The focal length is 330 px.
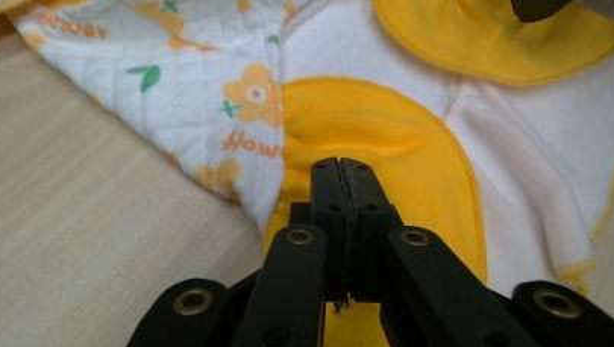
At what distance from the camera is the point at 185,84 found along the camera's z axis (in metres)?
0.133

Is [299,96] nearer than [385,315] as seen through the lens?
No

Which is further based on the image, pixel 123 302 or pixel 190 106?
pixel 190 106

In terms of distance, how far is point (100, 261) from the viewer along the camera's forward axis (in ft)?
0.368

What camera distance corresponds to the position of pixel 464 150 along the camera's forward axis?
5.51 inches

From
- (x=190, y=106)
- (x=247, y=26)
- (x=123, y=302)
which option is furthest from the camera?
(x=247, y=26)

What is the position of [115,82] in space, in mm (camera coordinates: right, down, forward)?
(-77, -37, 132)

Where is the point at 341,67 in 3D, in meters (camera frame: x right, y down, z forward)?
(0.017, -0.050, 0.155)

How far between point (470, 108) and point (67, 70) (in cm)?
17.8

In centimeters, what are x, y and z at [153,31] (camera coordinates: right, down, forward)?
(-6.8, -6.3, 14.5)

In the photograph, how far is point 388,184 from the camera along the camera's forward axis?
107 mm

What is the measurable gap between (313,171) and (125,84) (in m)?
0.090

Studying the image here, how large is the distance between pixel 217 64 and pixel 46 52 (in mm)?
72

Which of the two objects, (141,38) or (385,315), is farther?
(141,38)

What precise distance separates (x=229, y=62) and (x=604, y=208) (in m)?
0.173

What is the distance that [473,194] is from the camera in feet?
0.430

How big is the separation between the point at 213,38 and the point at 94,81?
0.051 metres

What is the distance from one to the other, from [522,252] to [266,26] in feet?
0.478

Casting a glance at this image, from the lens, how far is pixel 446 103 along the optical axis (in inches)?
6.02

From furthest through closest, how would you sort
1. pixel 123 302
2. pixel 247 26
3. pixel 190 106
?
pixel 247 26
pixel 190 106
pixel 123 302

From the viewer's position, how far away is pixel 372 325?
88 millimetres

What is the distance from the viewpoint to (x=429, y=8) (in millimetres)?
169

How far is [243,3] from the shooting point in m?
0.154
